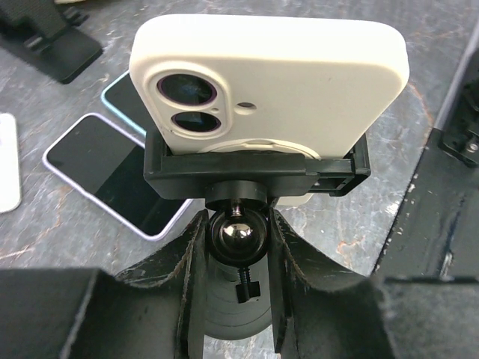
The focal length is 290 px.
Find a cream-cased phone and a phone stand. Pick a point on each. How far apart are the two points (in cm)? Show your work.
Cream-cased phone: at (225, 82), depth ~ 7.6 cm
Phone stand: at (39, 33), depth ~ 29.7 cm
Difference across the image ~ 24.0 cm
Depth difference = 29.7 - 7.6 = 22.1 cm
Total distance = sqrt(difference across the image**2 + depth difference**2) = sqrt(24.0**2 + 22.1**2) = 32.6 cm
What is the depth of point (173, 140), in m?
0.107
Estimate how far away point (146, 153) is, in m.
0.116
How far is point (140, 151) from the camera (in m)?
0.305
